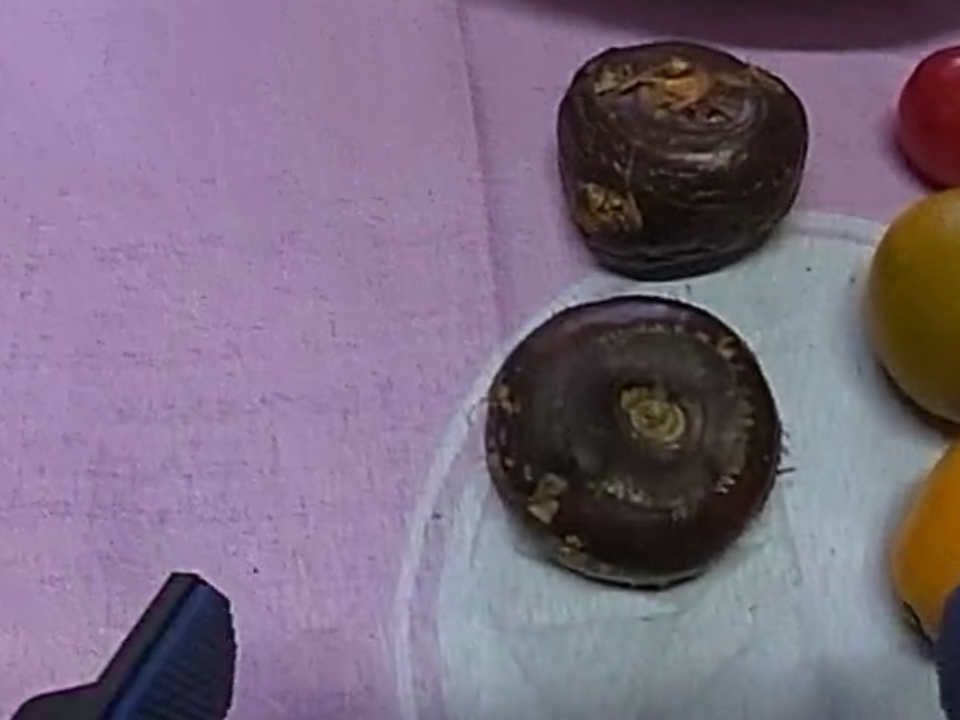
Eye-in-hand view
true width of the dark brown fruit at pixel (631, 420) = 42 mm
